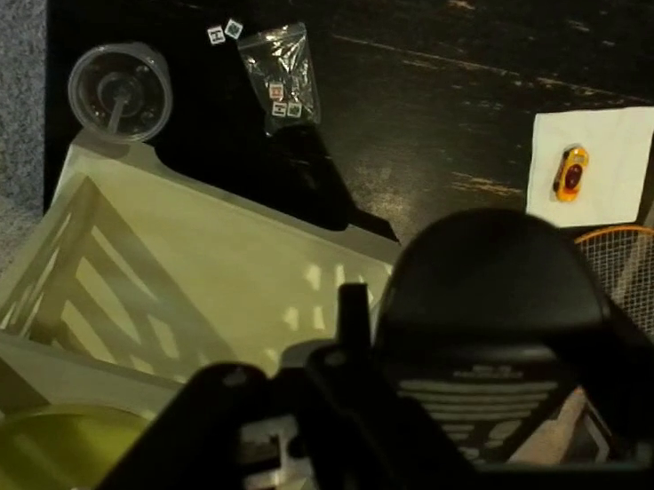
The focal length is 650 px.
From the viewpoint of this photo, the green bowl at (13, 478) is 475 millimeters away.
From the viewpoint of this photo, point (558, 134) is 848 millimeters away.
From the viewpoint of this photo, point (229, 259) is 777 millimeters away.
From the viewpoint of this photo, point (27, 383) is 447 millimeters away.
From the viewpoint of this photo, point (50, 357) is 440 millimeters away.
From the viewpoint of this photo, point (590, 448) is 1595 millimeters away.
